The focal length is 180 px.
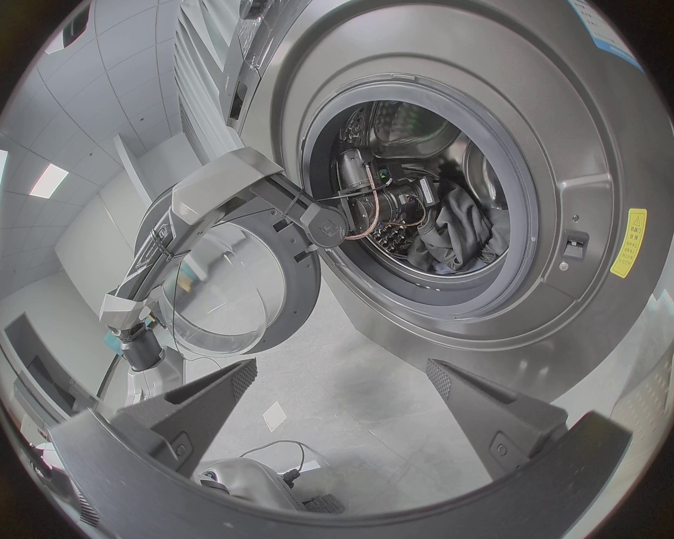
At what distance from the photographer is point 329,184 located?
11.75 inches

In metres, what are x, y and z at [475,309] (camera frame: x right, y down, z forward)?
(0.170, 0.049, 0.186)

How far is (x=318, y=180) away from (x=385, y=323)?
1.138ft

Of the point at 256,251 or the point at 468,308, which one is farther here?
the point at 256,251

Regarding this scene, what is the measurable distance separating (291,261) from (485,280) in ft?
1.13

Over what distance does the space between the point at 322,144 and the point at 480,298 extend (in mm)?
274

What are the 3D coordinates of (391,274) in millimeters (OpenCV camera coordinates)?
(111, 9, 362)

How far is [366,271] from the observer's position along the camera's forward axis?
1.187ft

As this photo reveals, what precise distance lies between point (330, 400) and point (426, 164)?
28.87 inches

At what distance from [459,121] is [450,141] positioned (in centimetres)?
29.9

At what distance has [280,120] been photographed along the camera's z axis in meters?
0.21

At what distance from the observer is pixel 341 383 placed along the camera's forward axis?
555mm

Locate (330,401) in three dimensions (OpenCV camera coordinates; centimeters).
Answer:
(-2.3, 43.3, 51.3)

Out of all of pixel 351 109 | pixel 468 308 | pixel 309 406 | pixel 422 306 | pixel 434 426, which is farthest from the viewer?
pixel 309 406

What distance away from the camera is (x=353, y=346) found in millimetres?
655

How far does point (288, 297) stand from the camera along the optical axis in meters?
0.41

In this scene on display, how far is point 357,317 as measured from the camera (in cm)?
55.8

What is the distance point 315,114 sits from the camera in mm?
160

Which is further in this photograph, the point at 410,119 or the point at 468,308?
the point at 410,119

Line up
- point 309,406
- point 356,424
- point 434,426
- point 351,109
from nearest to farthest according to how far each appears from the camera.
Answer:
1. point 351,109
2. point 434,426
3. point 356,424
4. point 309,406

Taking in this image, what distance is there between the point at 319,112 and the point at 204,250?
0.32 meters

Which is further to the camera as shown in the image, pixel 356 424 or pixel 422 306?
pixel 356 424

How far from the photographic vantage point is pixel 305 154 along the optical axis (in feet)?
0.73
